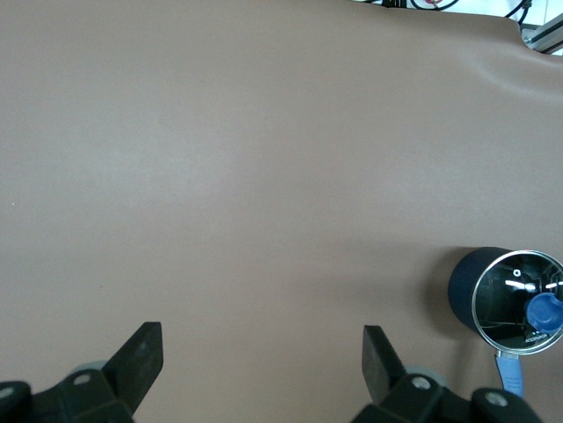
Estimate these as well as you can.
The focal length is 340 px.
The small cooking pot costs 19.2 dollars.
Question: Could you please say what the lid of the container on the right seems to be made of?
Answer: The lid seems to be made of clear glass or plastic, with a shiny rim around it.

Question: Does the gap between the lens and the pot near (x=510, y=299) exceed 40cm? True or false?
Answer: true

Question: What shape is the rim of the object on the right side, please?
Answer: Round, like a circle

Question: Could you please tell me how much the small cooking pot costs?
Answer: The small cooking pot costs 19.2 dollars.

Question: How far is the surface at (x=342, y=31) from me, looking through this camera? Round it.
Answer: about 60cm

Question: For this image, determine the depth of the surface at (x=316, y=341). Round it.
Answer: about 62cm

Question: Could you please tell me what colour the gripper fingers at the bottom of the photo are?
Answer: The gripper fingers are black.

